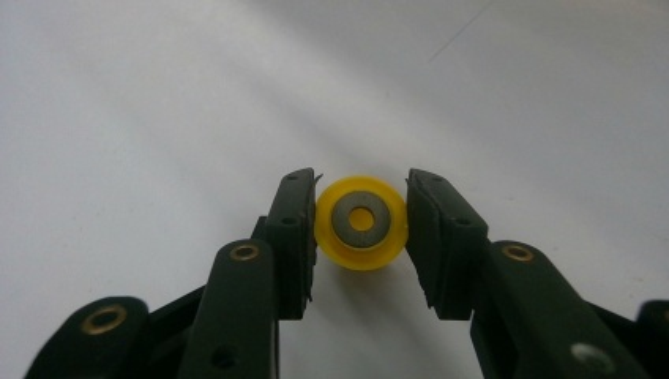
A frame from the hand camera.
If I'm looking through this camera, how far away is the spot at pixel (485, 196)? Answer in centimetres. Its depth is about 13.4 cm.
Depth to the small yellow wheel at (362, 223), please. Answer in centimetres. Depth: 9.1 cm.
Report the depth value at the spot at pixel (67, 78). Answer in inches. Around 6.6 in.
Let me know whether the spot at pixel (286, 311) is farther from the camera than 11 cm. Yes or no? No.
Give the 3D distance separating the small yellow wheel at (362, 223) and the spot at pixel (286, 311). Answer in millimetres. That's roughly 30 mm.
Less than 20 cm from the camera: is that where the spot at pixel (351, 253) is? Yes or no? Yes.
